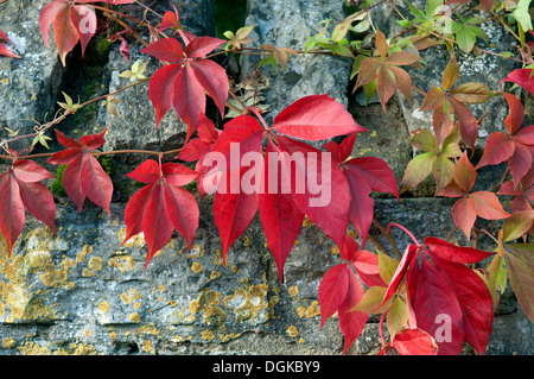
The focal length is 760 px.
> how far the orange-tinged leaf @ column 332, row 290 from the red leaf @ column 278, row 212
Just about 0.099 m.
> Give the depth of the orange-tinged leaf @ column 332, row 290 relative to the camera.
About 0.568 m.
> I'd like to know the width of the orange-tinged leaf @ column 332, row 290.
I'd put it at 0.021 m.
> Looking at this picture, how long is the red leaf @ column 278, row 212?
Somewhere around 0.093 m.
> From the image, estimate how long the small red leaflet @ column 161, row 204 really is.
Probably 0.079 m.
